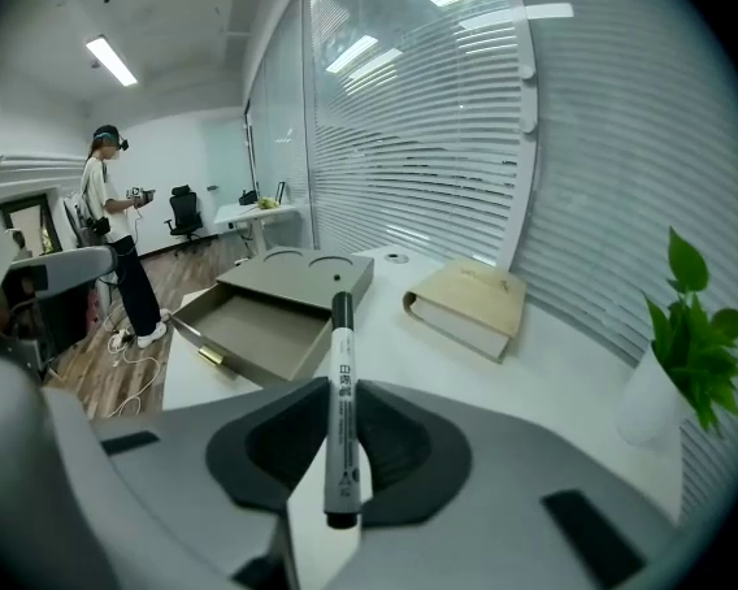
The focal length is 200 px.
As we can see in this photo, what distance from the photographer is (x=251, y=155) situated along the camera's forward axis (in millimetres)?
2662

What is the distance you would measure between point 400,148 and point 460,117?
0.203 metres

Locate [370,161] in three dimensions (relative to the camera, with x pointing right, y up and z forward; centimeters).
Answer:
(1.6, 47.2, 61.0)

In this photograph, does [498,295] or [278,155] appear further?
[278,155]

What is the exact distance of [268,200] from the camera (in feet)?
4.179

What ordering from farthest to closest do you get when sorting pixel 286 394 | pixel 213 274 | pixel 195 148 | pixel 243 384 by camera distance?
pixel 195 148 > pixel 213 274 > pixel 243 384 > pixel 286 394

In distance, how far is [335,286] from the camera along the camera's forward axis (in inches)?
11.18

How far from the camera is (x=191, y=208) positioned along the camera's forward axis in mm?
2429

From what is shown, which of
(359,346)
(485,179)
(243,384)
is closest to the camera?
(243,384)

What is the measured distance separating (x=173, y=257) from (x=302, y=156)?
307.3 centimetres

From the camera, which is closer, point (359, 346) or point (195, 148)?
point (359, 346)

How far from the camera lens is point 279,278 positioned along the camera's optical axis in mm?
296

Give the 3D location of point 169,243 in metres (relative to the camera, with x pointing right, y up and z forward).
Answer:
(-3.619, 0.909, 2.444)

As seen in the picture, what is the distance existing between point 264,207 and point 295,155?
465mm

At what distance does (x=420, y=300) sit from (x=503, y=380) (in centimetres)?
15.4

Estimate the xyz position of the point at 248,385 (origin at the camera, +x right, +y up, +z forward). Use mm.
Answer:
(-133, -105, 187)

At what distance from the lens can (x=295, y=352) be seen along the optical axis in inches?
9.16

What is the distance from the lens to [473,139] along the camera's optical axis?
0.339m

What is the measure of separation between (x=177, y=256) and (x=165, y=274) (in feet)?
2.544

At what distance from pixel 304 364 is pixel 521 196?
464mm

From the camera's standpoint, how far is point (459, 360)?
0.241m

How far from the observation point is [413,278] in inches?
16.69

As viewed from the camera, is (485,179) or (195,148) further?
(195,148)
